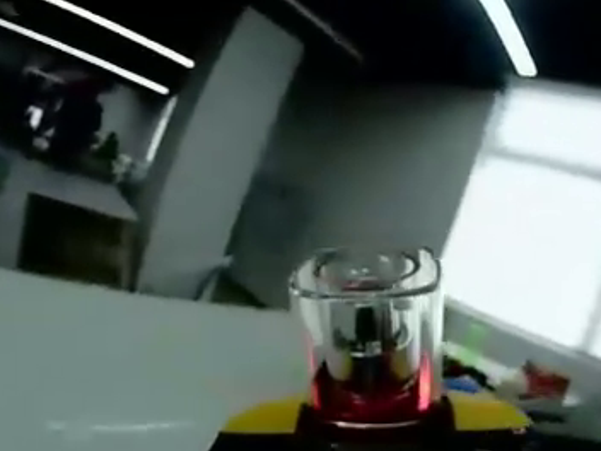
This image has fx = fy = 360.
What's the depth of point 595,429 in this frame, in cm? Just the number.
10.7
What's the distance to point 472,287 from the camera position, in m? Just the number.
2.263
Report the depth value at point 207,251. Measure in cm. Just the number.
315.1
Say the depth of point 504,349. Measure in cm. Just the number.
194.2
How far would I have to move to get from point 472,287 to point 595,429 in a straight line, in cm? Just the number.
241.3
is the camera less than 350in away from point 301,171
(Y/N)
Y.
